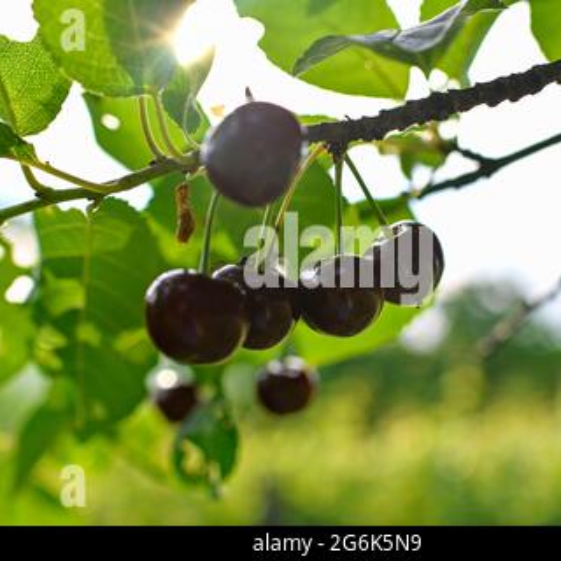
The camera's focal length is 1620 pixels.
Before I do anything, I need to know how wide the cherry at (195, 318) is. 2.0 centimetres
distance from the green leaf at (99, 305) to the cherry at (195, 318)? 10.7 centimetres
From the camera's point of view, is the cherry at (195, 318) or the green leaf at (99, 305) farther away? the green leaf
